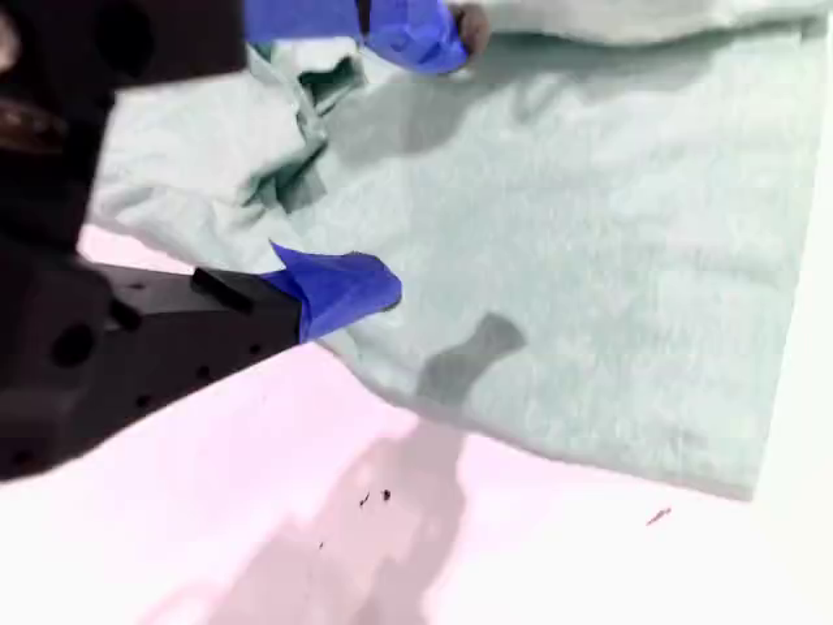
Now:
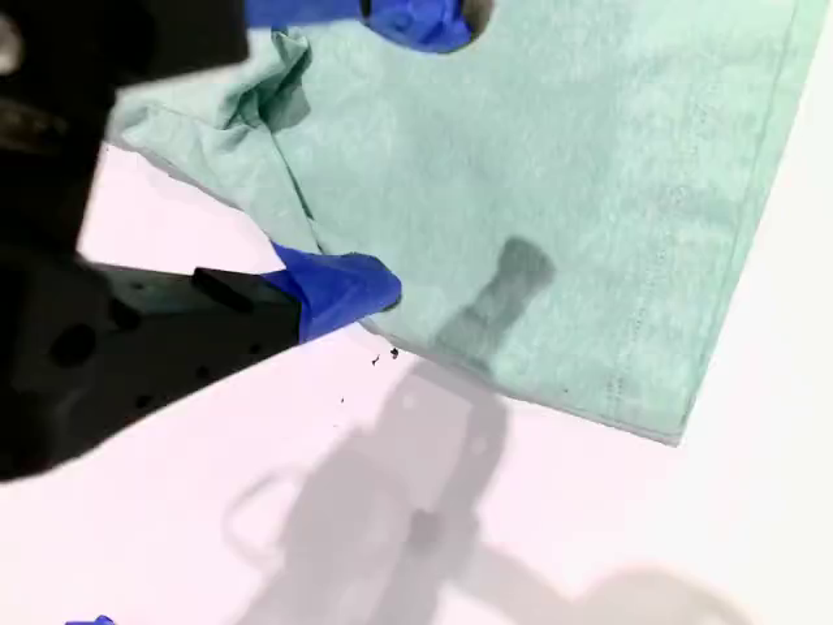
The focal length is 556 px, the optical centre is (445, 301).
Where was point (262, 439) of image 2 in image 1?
[221, 594]
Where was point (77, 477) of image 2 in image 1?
out of view
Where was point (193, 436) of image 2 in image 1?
[137, 583]
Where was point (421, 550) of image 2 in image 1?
out of view
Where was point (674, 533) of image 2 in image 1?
out of view
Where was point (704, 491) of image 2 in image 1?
out of view
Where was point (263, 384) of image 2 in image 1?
[233, 524]
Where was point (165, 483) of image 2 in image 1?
out of view
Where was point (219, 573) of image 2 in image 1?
out of view
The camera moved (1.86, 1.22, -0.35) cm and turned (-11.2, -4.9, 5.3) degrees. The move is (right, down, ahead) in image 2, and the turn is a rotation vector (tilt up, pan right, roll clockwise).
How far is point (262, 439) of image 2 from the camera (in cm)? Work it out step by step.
In image 1: (221, 594)
Lens distortion: too large to triangulate
Estimated depth ≈ 18.4 cm
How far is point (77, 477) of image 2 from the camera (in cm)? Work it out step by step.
In image 1: out of view, so can't triangulate
Estimated depth ≈ 21.6 cm
